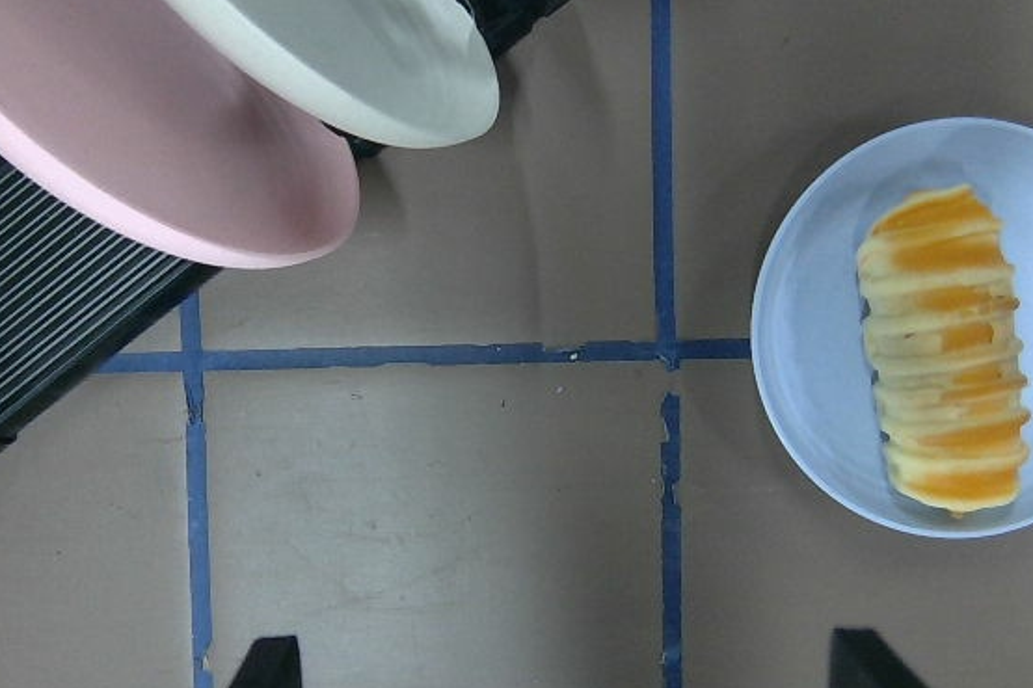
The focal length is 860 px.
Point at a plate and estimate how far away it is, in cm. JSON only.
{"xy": [804, 324], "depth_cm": 42.8}
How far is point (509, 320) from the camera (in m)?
0.43
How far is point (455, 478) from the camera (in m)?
0.44
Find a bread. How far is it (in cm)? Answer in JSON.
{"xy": [946, 352], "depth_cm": 38.8}
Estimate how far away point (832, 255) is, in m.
0.43
